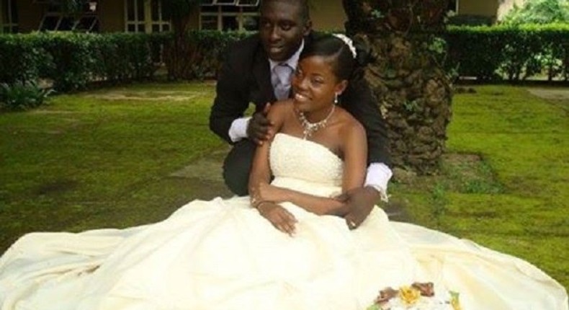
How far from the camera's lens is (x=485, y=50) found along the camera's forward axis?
56.2 feet

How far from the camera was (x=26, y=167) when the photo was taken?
7387mm

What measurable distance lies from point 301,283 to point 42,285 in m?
1.26

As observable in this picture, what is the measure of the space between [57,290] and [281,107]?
135 centimetres

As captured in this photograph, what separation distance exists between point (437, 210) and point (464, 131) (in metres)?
4.34

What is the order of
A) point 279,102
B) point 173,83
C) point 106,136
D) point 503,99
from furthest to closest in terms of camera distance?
point 173,83
point 503,99
point 106,136
point 279,102

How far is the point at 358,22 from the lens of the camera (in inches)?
277

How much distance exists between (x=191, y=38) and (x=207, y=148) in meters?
9.80

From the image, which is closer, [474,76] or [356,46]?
[356,46]

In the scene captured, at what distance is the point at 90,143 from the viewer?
884 centimetres

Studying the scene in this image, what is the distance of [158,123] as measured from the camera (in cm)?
1050

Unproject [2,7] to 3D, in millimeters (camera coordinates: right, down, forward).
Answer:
(-8291, -4331, 21859)

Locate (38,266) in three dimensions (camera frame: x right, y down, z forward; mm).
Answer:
(-1211, 548, 3660)

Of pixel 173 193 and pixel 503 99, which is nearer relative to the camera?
pixel 173 193

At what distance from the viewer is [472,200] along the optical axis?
6133 mm

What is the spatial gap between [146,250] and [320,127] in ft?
3.31

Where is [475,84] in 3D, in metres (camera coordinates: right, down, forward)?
(4.36, -1.60, 16.95)

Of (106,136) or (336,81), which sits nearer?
(336,81)

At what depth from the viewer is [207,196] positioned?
625 cm

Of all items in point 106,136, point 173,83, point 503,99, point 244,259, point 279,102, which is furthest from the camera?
point 173,83

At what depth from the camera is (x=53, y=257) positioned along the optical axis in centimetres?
385

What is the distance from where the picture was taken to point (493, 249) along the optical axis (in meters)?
4.79

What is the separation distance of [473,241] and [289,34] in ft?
7.28
